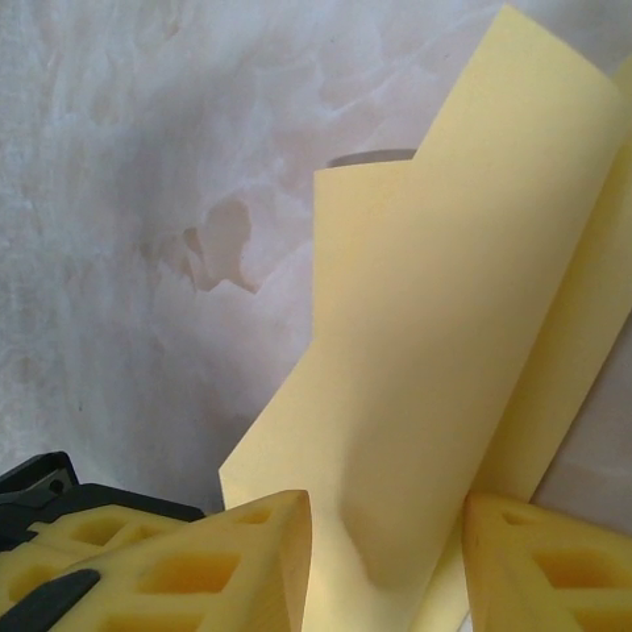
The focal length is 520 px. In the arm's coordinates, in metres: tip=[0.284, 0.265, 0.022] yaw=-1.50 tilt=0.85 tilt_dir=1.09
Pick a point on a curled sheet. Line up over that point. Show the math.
Curled sheet: at (469, 303)
Where the gripper would land: (392, 516)
Gap right in the picture ≈ 0.015 m
Gap up in the picture ≈ 0.039 m
Picture right, in the arm's axes = (cos(yaw), sin(yaw)) = (cos(-1.50), sin(-1.50)) = (0.071, -0.997)
Picture up, in the arm's axes = (-sin(yaw), cos(yaw)) = (0.997, 0.071)
Move = gap right × picture right + gap up × picture up = 0.015 × (0.071, -0.997) + 0.039 × (0.997, 0.071) = (0.040, -0.012) m
Target = tip + move = (0.284, 0.265) + (0.040, -0.012) = (0.324, 0.253) m
Length of the move = √(0.040² + (-0.012)²) = 0.042 m
Lined up before moving (within 0.02 m)? 0.042 ≥ 0.02, so no
